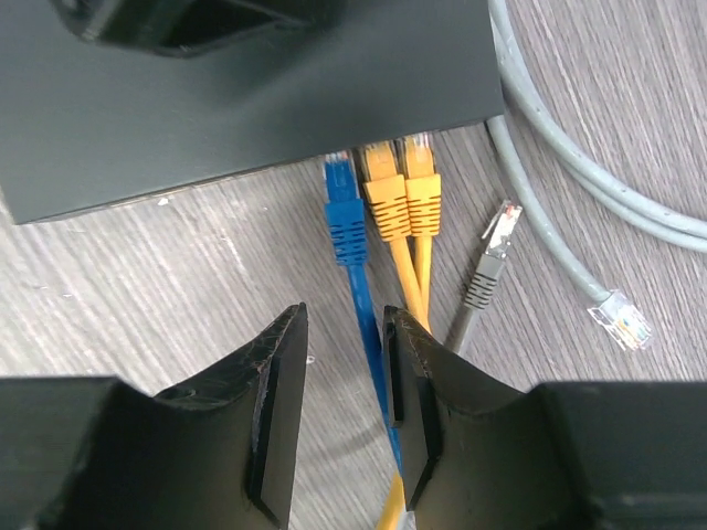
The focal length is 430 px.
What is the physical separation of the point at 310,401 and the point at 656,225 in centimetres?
15.5

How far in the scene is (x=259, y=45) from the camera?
5.01 inches

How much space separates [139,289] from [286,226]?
59mm

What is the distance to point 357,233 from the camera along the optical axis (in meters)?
0.15

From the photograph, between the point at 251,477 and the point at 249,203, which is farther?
the point at 249,203

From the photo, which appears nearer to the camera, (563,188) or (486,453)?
(486,453)

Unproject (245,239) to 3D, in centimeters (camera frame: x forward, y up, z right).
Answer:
(16.2, 0.9, -4.1)

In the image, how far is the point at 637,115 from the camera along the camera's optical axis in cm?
17.3

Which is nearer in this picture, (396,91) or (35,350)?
(396,91)

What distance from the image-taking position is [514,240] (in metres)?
0.17

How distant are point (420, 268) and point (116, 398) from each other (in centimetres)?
13.2

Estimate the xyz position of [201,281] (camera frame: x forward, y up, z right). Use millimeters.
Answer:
(162, -6, -58)

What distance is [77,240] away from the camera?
0.15m

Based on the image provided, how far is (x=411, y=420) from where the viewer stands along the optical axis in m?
0.09

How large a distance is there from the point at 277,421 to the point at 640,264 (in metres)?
0.17

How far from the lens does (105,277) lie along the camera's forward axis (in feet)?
0.52

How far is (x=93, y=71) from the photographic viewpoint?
119 mm

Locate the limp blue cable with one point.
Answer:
(362, 298)
